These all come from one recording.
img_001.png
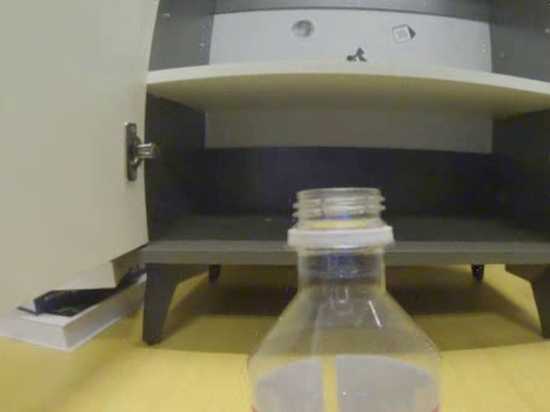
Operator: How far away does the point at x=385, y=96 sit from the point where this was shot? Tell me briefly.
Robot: About 46.3 centimetres.
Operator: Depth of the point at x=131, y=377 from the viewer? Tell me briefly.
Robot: Approximately 38.4 centimetres.
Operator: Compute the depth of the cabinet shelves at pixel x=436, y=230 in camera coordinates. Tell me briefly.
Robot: 46.0 centimetres, roughly.
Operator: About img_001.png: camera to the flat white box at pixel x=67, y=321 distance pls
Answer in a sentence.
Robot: The flat white box at pixel x=67, y=321 sits about 44.6 centimetres away.
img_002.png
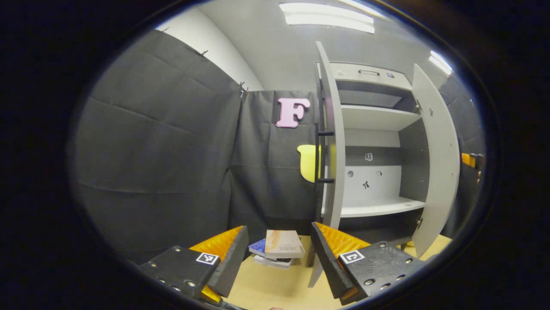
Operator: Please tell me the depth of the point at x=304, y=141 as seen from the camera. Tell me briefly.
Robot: Maybe 106.5 centimetres.
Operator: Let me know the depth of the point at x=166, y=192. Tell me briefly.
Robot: 55.2 centimetres.
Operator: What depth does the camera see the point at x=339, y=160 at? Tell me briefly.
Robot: 22.3 centimetres from the camera.
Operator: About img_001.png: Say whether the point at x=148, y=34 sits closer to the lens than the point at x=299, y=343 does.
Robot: No.
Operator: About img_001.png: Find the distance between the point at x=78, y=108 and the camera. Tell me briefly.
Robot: Maybe 31.7 centimetres.
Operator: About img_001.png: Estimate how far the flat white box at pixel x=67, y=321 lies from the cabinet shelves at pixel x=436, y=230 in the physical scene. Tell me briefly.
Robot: Straight line: 49.8 centimetres.
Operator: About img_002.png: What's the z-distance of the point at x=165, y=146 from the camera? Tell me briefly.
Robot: Its depth is about 57.3 centimetres.
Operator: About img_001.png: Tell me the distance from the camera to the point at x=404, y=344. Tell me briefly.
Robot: Roughly 10.2 centimetres from the viewpoint.
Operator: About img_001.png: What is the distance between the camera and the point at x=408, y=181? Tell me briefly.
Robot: 59.9 centimetres from the camera.
